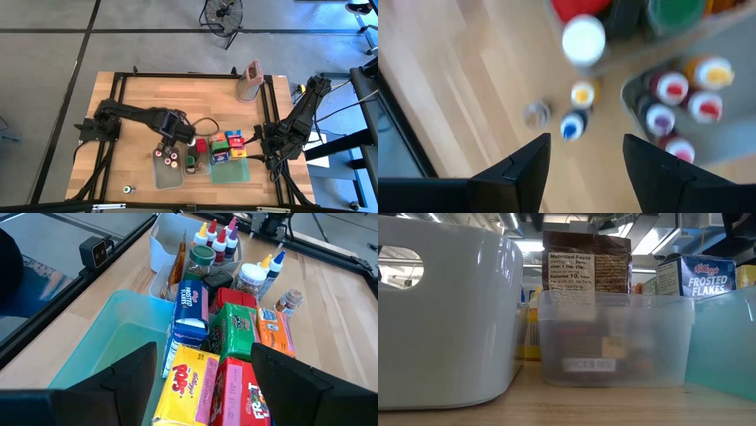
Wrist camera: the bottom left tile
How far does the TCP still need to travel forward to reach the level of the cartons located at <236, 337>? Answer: 0.085 meters
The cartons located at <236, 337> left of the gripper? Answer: No
